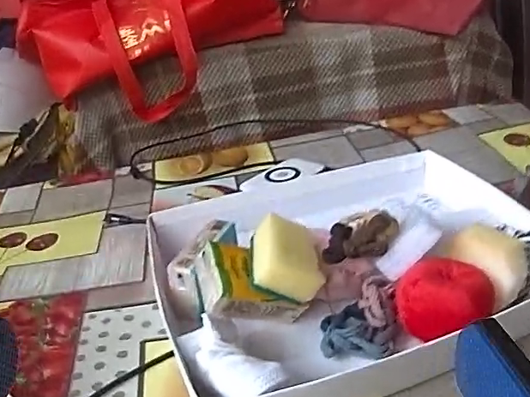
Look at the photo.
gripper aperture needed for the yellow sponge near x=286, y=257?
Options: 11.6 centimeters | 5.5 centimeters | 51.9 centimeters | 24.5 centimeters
5.5 centimeters
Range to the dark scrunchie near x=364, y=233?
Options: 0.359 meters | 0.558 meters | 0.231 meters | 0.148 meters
0.359 meters
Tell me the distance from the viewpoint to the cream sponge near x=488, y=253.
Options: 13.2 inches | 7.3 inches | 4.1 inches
13.2 inches
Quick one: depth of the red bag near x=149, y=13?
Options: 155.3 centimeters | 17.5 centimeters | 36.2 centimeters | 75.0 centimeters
75.0 centimeters
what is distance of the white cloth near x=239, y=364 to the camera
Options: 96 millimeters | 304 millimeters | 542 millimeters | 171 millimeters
304 millimeters
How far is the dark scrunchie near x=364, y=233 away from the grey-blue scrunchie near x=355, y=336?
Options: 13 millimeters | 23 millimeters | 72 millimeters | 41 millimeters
72 millimeters
